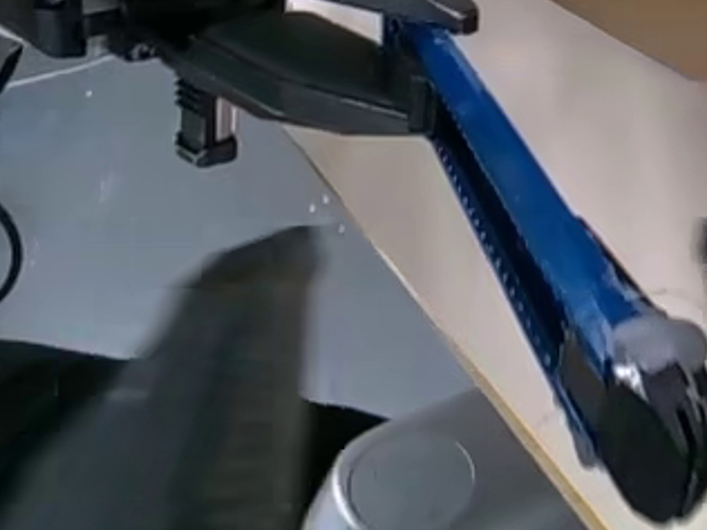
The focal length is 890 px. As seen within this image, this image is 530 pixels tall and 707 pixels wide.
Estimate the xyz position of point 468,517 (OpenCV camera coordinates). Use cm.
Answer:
(4.8, 10.2, 36.7)

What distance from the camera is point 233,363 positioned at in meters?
0.08

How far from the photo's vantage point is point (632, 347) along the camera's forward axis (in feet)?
0.27

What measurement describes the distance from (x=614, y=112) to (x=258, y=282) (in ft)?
0.38

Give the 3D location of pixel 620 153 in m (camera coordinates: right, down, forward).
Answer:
(0.057, -0.024, 0.183)

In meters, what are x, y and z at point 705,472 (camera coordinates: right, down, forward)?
(0.030, 0.018, 0.074)

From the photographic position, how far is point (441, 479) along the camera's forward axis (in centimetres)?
37.9

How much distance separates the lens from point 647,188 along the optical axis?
0.18 metres

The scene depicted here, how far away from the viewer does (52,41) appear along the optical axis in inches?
6.57

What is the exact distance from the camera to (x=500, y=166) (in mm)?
114

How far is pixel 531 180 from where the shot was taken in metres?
0.11

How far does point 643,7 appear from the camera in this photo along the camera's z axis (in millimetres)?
130

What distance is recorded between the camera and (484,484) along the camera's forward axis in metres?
0.38
